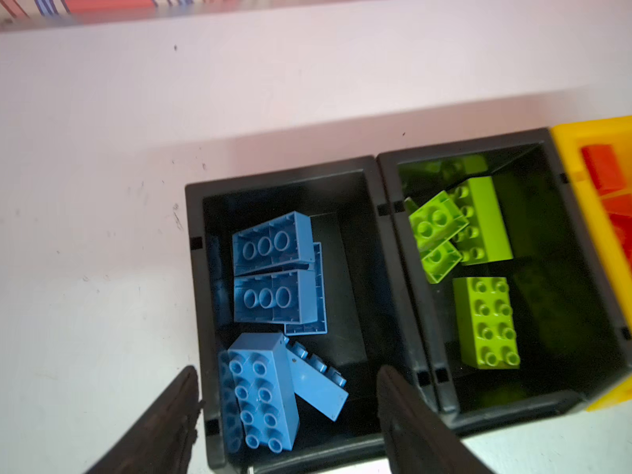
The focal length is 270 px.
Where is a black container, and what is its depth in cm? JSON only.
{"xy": [576, 348], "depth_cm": 17.2}
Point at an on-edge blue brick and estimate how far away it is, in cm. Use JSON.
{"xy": [258, 352], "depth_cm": 16.1}
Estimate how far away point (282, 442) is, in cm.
16.6
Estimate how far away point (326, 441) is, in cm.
16.9
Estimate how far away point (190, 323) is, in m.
0.22
